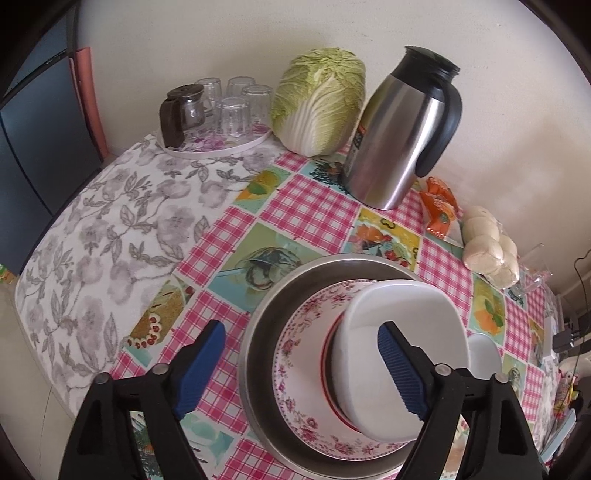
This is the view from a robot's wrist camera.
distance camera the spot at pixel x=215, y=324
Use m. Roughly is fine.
0.10 m
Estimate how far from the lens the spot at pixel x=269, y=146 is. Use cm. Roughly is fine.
41 cm
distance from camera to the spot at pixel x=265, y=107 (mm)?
384 mm
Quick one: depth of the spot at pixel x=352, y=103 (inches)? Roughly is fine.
11 in
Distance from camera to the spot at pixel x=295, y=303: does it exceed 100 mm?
Yes
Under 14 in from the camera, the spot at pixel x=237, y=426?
Yes
